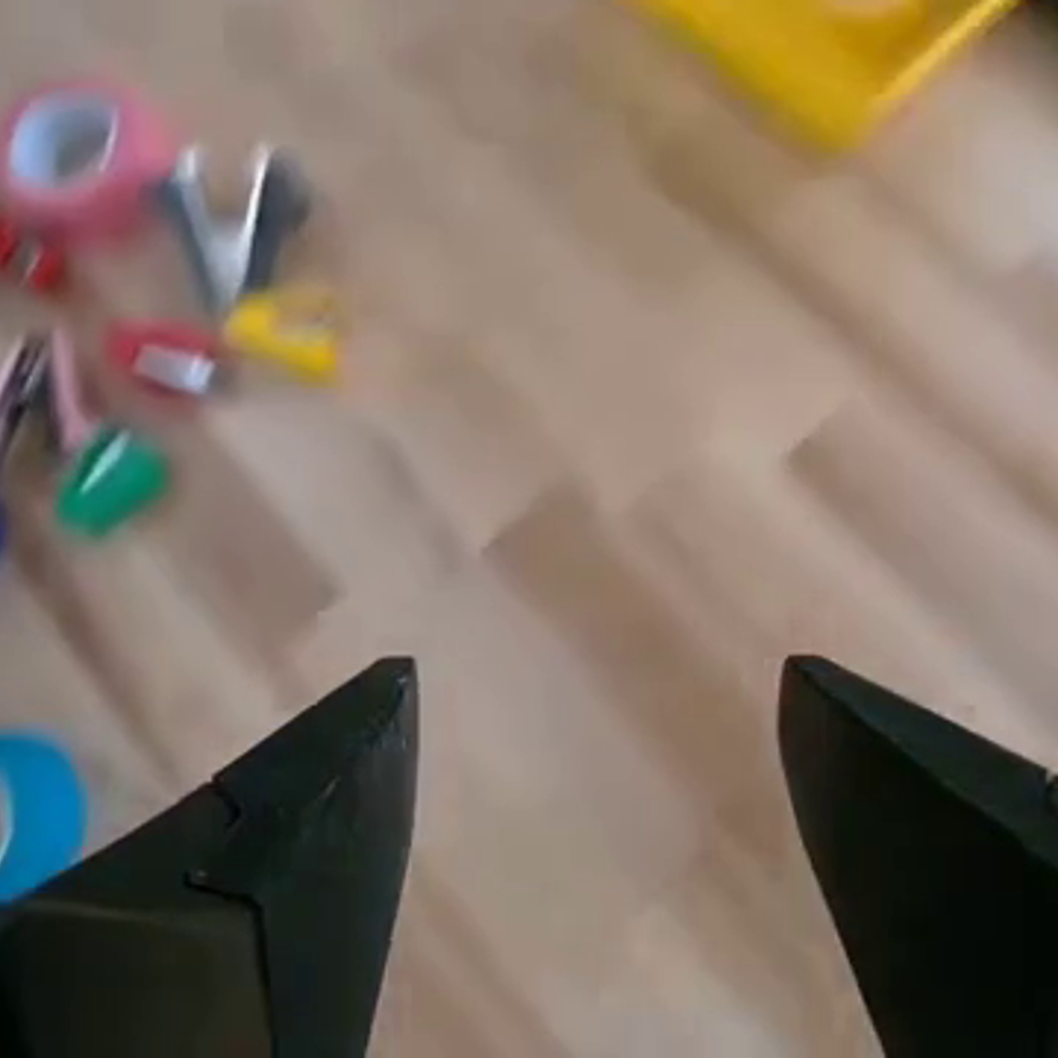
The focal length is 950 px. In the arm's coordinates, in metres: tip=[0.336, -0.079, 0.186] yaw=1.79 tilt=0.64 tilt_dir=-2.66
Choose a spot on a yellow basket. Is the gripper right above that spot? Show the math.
Yellow basket: at (830, 57)
Going straight down, the gripper lands at: (678, 748)
Gap right in the image ≈ 0.054 m
Gap up in the image ≈ 0.198 m
Image right, in the arm's axes = (cos(yaw), sin(yaw)) = (cos(1.79), sin(1.79)) = (-0.217, 0.976)
Image up, in the arm's axes = (-sin(yaw), cos(yaw)) = (-0.976, -0.217)
Move = gap right × image right + gap up × image up = 0.054 × (-0.217, 0.976) + 0.198 × (-0.976, -0.217) = (-0.205, 0.010) m
Target = tip + move = (0.336, -0.079) + (-0.205, 0.010) = (0.131, -0.069) m
Distance to move = √((-0.205)² + 0.010²) = 0.205 m
Lined up (within 0.02 m)? 0.205 ≥ 0.02, so no
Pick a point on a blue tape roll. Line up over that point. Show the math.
Blue tape roll: at (7, 762)
Going straight down, the gripper lands at: (678, 748)
Gap right in the image ≈ -0.210 m
Gap up in the image ≈ -0.006 m
Image right, in the arm's axes = (cos(yaw), sin(yaw)) = (cos(1.79), sin(1.79)) = (-0.217, 0.976)
Image up, in the arm's axes = (-sin(yaw), cos(yaw)) = (-0.976, -0.217)
Move = gap right × image right + gap up × image up = -0.210 × (-0.217, 0.976) + (-0.006) × (-0.976, -0.217) = (0.051, -0.204) m
Target = tip + move = (0.336, -0.079) + (0.051, -0.204) = (0.387, -0.283) m
Distance to move = √(0.051² + (-0.204)²) = 0.210 m
Lined up before moving (within 0.02 m)? 0.210 ≥ 0.02, so no
